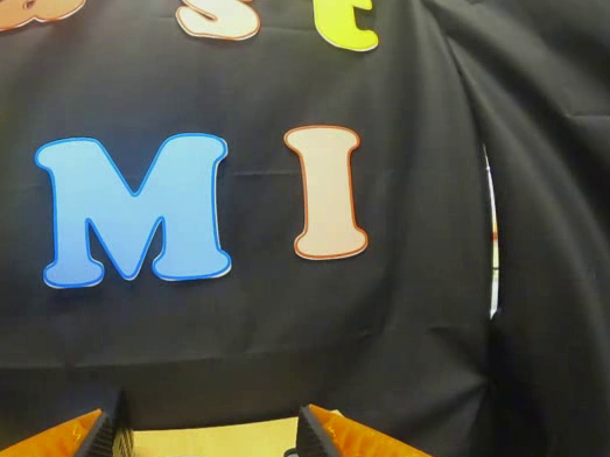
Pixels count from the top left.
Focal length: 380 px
From the camera, how far is point column 428, row 39?
A: 213cm B: 137cm C: 89cm

C

Point column 388, row 426 is how far from the camera?
A: 51cm B: 76cm

B

Looking at this photo, would you say point column 138, row 111 is nearer to the camera than point column 436, row 163?
A: No B: Yes

B

